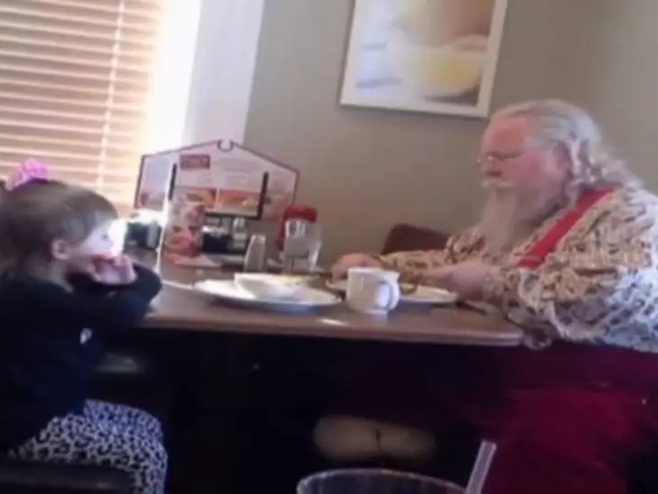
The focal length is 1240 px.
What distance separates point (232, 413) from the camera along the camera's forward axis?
2.34 metres

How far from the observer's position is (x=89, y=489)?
2.03 m

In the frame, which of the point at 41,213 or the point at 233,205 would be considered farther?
the point at 233,205

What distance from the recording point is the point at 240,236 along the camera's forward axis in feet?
9.55

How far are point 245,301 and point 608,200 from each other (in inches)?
33.8

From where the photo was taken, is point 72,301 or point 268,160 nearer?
point 72,301

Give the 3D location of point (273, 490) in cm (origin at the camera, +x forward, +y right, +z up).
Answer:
(307, -14, -60)

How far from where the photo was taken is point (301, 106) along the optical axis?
3.10 m

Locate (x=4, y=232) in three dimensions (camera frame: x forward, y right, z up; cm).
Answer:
(215, -56, 2)

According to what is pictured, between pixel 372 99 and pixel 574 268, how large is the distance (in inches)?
33.5

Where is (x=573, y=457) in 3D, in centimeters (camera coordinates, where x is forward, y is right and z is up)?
(249, 49, -42)

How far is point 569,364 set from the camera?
8.37ft

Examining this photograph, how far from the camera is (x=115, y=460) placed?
2126 millimetres

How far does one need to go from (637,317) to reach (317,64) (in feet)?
3.51

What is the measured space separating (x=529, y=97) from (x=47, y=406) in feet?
5.48

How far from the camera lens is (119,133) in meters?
3.08

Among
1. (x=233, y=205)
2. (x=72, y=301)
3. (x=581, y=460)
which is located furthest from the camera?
(x=233, y=205)

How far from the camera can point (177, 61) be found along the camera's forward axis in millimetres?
3064

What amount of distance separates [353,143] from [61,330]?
1264mm

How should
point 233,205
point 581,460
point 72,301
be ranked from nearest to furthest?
point 72,301 < point 581,460 < point 233,205

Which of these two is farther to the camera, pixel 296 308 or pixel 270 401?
pixel 270 401

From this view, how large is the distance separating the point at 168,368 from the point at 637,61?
1458mm

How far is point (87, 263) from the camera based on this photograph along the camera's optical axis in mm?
2165
